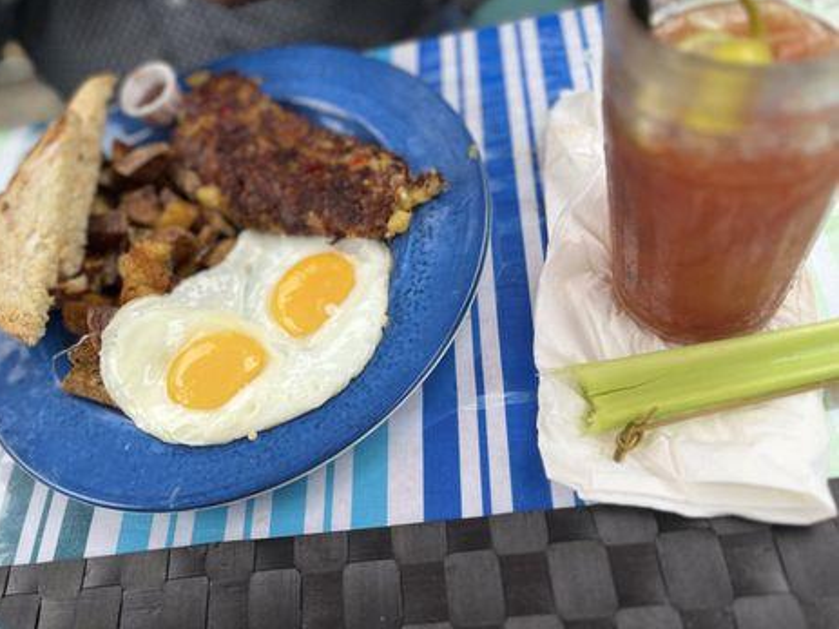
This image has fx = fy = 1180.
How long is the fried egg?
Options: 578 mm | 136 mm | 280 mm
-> 136 mm
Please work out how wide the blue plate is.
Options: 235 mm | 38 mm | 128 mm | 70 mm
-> 235 mm
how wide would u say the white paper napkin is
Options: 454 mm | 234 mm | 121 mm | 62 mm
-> 121 mm
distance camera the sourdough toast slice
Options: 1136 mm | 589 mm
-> 589 mm
